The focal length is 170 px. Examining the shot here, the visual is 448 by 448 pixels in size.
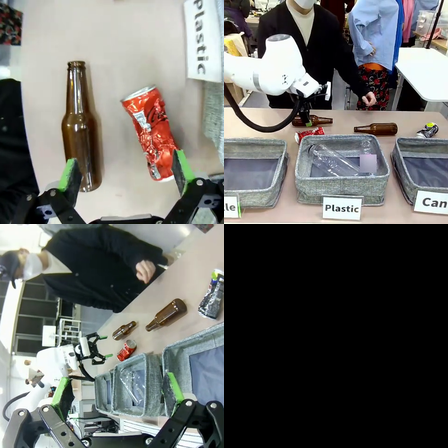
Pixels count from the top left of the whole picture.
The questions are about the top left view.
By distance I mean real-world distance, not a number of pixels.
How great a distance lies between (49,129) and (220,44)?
29.1 centimetres

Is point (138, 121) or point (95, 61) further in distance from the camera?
point (95, 61)

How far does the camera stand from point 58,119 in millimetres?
285

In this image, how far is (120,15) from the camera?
0.737ft

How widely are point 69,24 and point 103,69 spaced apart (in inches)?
3.95

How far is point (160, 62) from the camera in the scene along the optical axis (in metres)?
0.22

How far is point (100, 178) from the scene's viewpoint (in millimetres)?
253

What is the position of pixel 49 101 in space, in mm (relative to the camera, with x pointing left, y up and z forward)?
(110, 19, 284)

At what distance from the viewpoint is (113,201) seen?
0.941 ft

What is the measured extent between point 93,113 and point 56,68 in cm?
9.8

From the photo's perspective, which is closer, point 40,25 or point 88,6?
point 88,6

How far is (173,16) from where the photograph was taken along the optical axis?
8.03 inches

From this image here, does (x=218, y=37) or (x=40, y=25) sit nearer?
(x=218, y=37)

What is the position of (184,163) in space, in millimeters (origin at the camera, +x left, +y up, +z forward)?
(-55, -39, 117)

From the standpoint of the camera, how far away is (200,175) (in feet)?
0.34

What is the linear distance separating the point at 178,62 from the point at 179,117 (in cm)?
7.8

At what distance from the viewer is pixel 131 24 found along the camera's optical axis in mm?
223

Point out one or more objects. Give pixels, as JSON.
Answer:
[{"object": "brown glass bottle", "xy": [80, 140]}]
